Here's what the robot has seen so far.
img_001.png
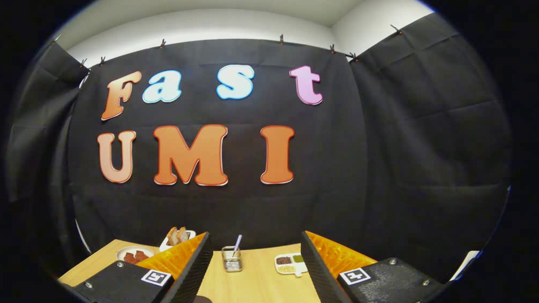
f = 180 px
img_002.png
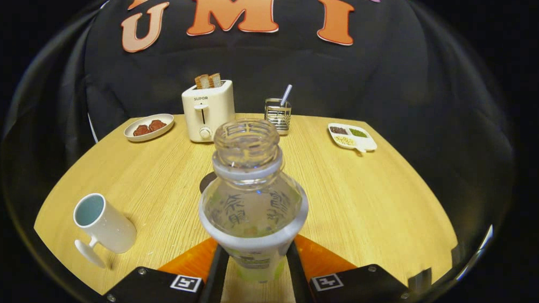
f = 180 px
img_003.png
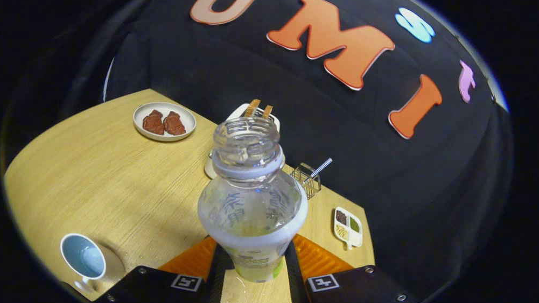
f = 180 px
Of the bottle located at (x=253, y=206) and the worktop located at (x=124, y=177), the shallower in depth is the bottle.
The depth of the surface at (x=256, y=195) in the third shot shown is 8.1 cm.
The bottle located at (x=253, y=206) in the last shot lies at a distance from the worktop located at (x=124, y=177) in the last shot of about 34.8 cm.
